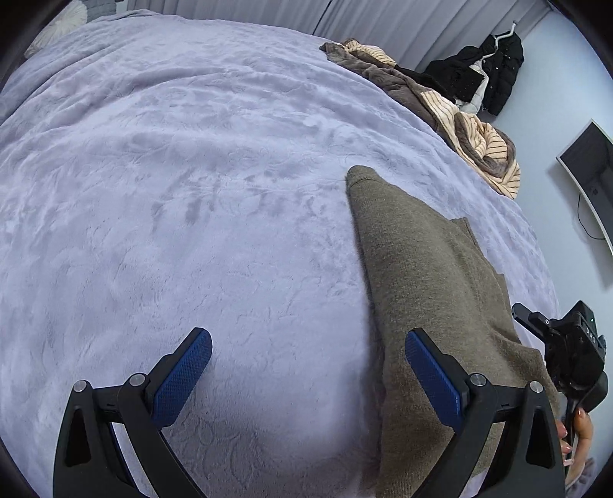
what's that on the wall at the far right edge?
a flat screen, probably a TV
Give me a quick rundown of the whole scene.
A gripper is over a bed with a pale lavender cover, and a brownish-olive garment lies on the right side of it. A second gripper-like device with a hand on it is at the right edge. Striped and brown fabric is bunched at the far side of the bed, with dark clothing hanging behind it and a screen on the wall.
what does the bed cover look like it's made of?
soft plush fabric
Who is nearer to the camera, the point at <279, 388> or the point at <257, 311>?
point at <279, 388>
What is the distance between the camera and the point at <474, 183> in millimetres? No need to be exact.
384
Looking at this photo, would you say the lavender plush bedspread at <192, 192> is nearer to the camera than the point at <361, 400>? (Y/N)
N.
